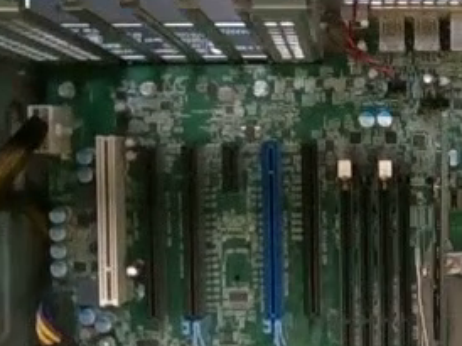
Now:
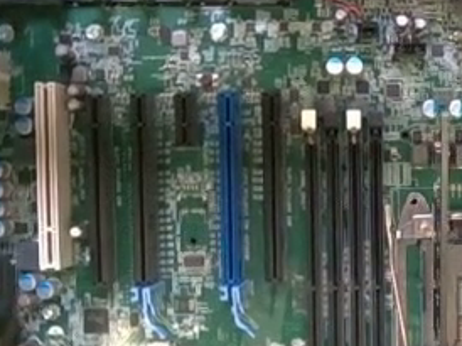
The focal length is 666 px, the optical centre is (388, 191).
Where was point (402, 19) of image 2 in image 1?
[427, 77]
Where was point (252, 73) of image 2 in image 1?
[291, 125]
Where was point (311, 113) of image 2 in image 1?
[346, 163]
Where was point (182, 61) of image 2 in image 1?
[228, 114]
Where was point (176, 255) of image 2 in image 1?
[221, 291]
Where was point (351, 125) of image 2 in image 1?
[382, 173]
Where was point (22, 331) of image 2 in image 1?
out of view
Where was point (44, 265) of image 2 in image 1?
[104, 302]
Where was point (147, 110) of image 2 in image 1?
[197, 160]
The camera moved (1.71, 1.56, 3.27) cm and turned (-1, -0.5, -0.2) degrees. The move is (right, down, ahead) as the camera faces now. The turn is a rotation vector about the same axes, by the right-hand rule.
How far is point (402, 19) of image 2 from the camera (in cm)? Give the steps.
Same point in image 1: (427, 77)
Lens distortion: small
Corrected for the turn = (427, 77) rotated by (1, 0.5, 0.2) degrees = (433, 65)
Parallax in y = 65 - 19 = 46 px
Pixels from centre = 65 - 191 = -126 px
Depth = (focal length * move down - pixels from centre * move ahead) / parallax = (666 * 1.56 - (-126) * 3.27) / 46 = (1038.96 - (-412.02)) / 46 = 1450.98 / 46 = 31.5 cm
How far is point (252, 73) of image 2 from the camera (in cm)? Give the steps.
Same point in image 1: (291, 125)
Lens distortion: small
Corrected for the turn = (291, 125) rotated by (1, 0.5, 0.2) degrees = (297, 113)
Parallax in x = 297 - 252 = 45 px
Pixels from centre = 297 - 388 = -91 px
Depth = (focal length * move right - pixels from centre * move ahead) / parallax = (666 * 1.71 - (-91) * 3.27) / 45 = (1138.86 - (-297.57)) / 45 = 1436.43 / 45 = 31.9 cm
